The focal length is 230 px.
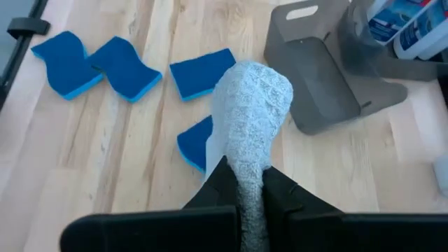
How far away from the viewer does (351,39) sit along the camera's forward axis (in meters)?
0.370

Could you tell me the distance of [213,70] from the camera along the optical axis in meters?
0.361

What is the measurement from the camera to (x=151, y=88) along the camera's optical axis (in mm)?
353

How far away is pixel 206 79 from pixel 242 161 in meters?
0.284

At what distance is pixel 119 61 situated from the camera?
351mm

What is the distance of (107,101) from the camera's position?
0.343 metres

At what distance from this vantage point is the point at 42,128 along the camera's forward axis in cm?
32.1

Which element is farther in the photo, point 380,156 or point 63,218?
point 380,156

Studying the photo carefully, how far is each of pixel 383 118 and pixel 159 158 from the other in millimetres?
369

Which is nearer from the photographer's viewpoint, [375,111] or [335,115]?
[375,111]

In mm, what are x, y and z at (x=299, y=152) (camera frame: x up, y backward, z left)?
(-38, -343, -112)

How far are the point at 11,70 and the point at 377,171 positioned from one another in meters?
0.581

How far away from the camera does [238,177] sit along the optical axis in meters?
0.082

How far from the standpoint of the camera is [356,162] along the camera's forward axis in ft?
1.137

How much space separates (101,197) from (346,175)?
34.9cm

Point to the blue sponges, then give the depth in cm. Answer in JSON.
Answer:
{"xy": [204, 72], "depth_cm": 35.8}

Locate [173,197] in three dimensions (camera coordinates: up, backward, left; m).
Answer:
(-0.094, -0.305, 0.070)
